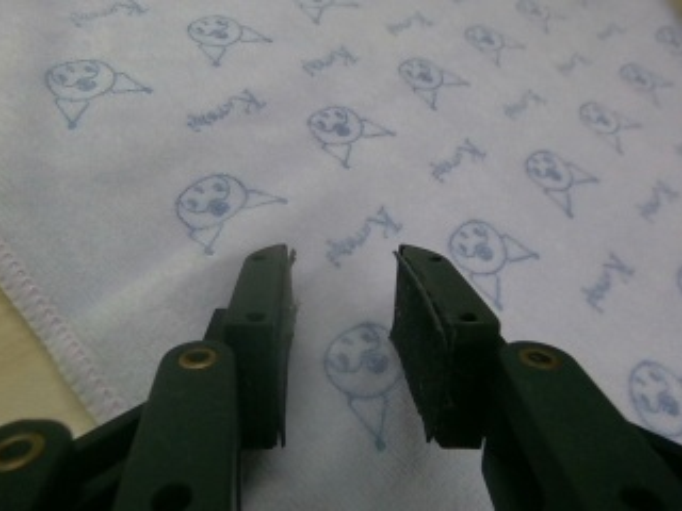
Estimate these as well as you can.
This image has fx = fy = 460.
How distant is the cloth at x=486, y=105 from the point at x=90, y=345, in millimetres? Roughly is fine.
192 mm
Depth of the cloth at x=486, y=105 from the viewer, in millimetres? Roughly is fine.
215 mm
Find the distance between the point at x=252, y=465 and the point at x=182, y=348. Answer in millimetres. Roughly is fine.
33 mm
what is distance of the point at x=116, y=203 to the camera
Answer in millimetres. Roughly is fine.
118 mm
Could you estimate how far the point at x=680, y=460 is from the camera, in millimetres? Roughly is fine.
67 mm
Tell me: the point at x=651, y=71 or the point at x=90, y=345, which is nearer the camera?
the point at x=90, y=345
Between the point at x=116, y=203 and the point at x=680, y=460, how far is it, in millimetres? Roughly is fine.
125 mm
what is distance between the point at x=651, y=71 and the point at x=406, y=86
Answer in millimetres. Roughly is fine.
170 mm
